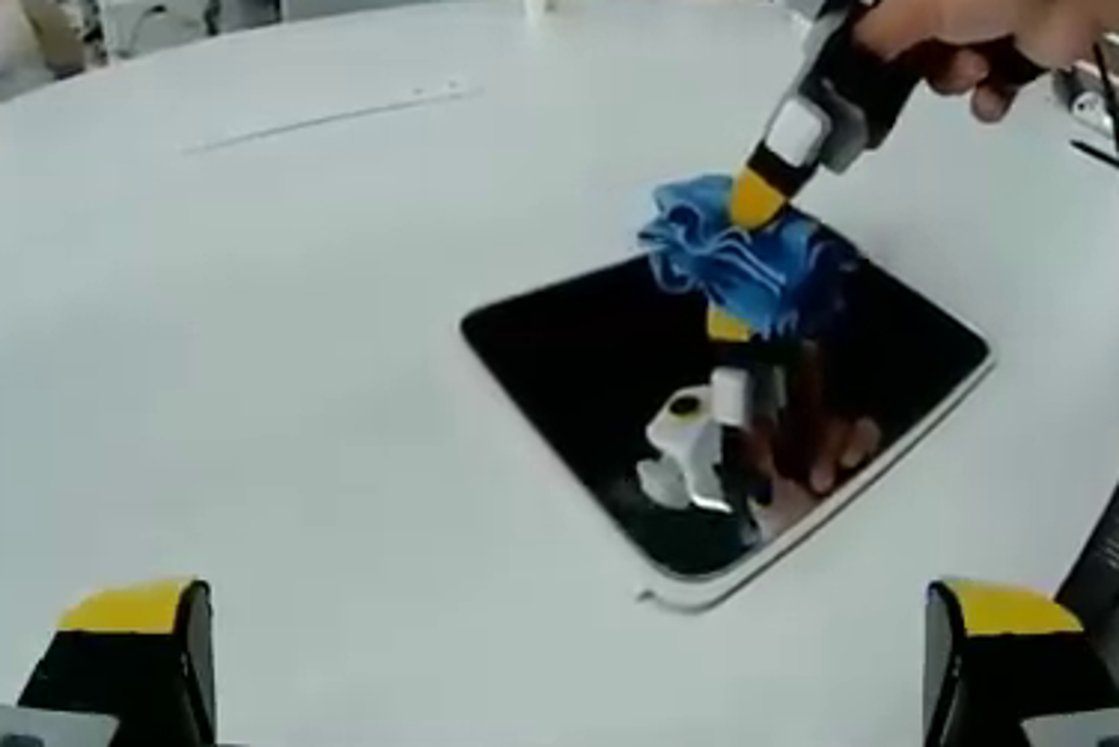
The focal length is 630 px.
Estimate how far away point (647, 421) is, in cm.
25.1
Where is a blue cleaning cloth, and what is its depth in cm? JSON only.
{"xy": [778, 275], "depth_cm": 28.6}
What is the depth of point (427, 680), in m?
0.17
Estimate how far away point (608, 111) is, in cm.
61.3
